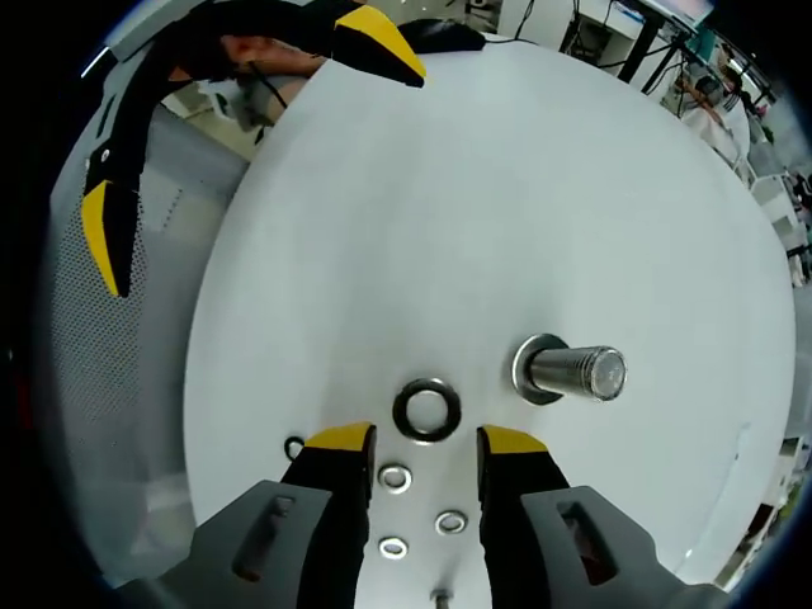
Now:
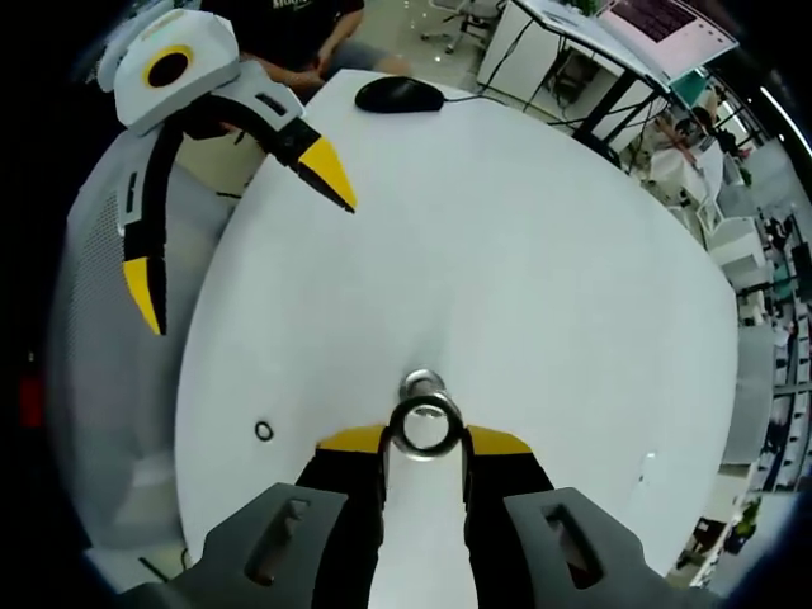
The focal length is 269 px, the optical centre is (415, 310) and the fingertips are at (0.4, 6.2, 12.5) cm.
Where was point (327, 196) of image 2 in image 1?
[383, 73]
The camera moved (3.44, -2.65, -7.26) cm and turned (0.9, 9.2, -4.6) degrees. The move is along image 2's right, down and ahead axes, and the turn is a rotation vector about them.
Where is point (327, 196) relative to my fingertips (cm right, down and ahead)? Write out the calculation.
In image 1: (383, 73)
Lens distortion: too large to triangulate
Estimated depth ≈ 14.8 cm
Right of the camera ≈ -5.3 cm
Down from the camera ≈ -7.0 cm
From the fingertips = (right, down, depth) - fingertips = (-5.3, -7.0, 14.8) - (0.4, 6.2, 12.5) = (-5.7, -13.2, 2.3) cm
Between the fingers? no
